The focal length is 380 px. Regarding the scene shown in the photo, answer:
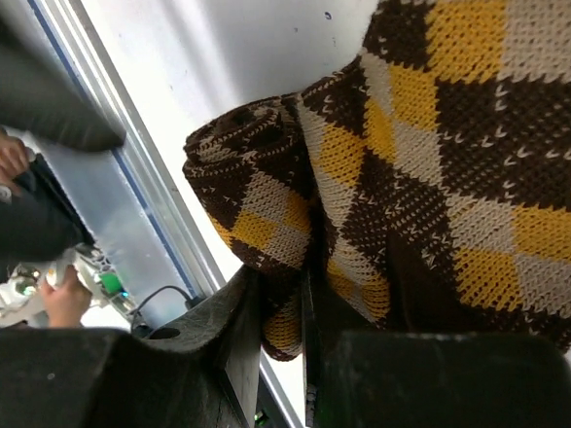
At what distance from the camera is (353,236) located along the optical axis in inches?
4.11

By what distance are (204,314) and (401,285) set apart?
0.051 m

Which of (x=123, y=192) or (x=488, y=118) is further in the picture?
(x=123, y=192)

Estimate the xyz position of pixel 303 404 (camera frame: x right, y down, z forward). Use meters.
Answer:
(0.013, 0.138, 0.276)

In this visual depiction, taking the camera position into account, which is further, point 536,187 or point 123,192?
point 123,192

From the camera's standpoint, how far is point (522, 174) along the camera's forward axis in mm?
71

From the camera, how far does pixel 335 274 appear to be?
0.371 ft

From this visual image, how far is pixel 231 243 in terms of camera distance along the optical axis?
4.73 inches

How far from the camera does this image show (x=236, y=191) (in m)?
0.110

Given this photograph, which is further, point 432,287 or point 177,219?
point 177,219

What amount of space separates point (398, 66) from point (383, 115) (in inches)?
0.49

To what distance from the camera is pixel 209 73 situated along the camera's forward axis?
6.12 inches

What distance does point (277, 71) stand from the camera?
0.410ft

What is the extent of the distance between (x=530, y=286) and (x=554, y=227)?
0.59 inches

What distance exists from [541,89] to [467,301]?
4.8 cm

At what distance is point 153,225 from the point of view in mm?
320

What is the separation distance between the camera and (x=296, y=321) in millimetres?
132

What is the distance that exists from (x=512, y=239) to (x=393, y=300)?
39 mm

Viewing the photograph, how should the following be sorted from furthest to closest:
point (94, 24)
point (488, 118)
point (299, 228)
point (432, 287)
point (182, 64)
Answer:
point (94, 24) > point (182, 64) > point (299, 228) > point (432, 287) > point (488, 118)

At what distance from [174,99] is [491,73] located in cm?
15.9

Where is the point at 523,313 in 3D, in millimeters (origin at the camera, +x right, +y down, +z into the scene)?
(52, 22, 81)

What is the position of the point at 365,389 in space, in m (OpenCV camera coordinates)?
(0.007, 0.014, 0.031)

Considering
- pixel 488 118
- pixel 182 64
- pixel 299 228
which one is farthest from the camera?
pixel 182 64
